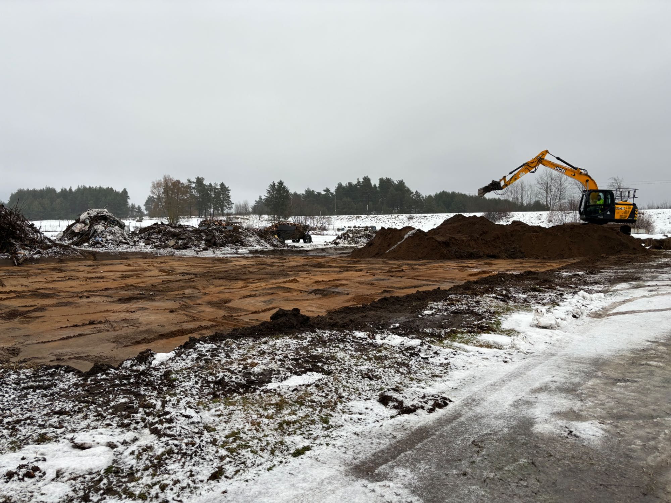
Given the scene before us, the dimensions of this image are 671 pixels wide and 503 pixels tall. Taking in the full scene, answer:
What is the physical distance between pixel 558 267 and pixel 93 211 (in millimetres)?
26694

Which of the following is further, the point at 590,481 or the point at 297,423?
the point at 297,423

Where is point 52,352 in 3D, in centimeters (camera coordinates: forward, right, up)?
(391, -285, -101)

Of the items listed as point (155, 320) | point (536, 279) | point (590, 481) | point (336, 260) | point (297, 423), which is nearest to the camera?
point (590, 481)

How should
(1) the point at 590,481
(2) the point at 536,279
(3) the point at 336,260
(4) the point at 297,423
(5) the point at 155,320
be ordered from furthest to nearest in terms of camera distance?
1. (3) the point at 336,260
2. (2) the point at 536,279
3. (5) the point at 155,320
4. (4) the point at 297,423
5. (1) the point at 590,481

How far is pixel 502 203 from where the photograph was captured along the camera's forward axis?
219ft

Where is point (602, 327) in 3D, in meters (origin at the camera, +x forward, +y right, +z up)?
(4.96, 3.41, -0.97)

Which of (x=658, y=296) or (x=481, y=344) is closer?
(x=481, y=344)

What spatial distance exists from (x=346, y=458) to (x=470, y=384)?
4.90 ft

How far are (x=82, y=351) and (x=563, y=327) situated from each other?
5556 mm

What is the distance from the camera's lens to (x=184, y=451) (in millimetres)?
2172

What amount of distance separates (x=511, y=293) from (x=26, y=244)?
17.8 m

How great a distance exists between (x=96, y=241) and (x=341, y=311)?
22.5 meters

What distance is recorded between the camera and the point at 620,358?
3814mm

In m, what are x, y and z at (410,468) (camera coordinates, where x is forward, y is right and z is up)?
(2.10, 0.41, -1.17)

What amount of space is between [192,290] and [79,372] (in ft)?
16.4

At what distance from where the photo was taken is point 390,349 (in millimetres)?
3973

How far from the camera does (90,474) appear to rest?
1.96 m

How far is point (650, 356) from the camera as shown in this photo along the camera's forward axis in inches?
151

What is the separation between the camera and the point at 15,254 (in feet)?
46.7

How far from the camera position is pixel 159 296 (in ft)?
24.0

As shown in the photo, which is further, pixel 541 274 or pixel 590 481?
pixel 541 274

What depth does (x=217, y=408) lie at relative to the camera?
2.68 m
